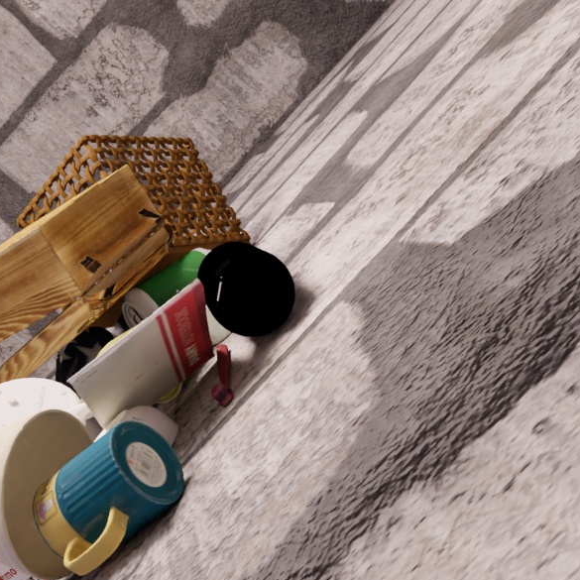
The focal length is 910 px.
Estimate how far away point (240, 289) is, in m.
0.887
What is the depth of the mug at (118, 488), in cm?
74.4
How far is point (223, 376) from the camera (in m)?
0.907
